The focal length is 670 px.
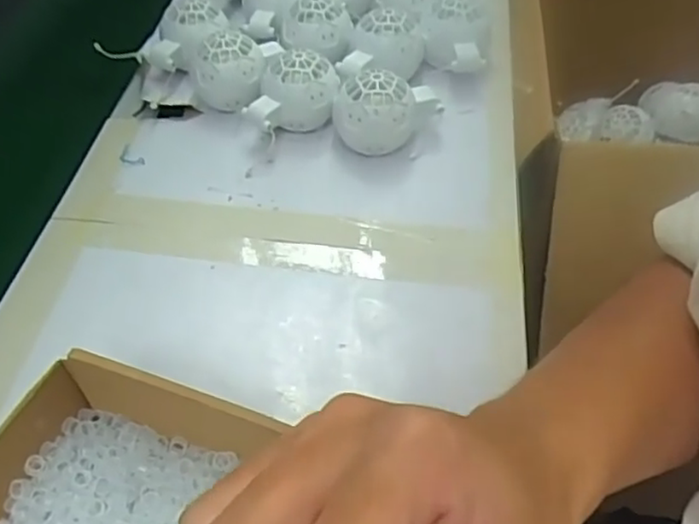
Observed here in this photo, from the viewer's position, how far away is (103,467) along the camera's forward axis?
32.7cm

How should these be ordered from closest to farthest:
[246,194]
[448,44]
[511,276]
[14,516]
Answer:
[14,516], [511,276], [246,194], [448,44]

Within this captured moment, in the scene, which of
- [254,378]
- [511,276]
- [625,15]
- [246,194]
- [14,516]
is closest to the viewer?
[14,516]

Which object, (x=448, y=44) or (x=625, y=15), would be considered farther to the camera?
(x=625, y=15)

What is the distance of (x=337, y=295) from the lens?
44.0 centimetres

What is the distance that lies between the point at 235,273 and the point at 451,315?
0.477 feet

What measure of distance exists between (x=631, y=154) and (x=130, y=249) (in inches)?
14.17

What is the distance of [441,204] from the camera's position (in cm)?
53.5

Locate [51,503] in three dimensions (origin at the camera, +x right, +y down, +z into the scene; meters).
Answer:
(-0.142, 0.115, 0.312)

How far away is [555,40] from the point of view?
0.815m

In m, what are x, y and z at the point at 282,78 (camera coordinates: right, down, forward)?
(-0.052, -0.141, 0.513)

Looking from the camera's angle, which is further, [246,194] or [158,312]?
[246,194]

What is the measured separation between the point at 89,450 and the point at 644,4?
2.614ft

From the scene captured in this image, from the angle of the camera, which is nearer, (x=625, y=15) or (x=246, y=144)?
(x=246, y=144)

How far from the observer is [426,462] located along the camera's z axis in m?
0.168

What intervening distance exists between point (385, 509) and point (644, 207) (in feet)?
1.290

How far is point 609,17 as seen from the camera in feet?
2.674

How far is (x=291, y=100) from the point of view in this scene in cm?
51.5

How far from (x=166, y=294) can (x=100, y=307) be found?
43 mm

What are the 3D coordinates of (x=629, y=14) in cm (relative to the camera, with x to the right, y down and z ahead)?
(33.3, -29.6, 82.5)

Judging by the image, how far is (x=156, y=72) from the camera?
22.55 inches

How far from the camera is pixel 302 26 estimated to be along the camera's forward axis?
572 millimetres

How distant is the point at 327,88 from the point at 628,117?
1.266 ft
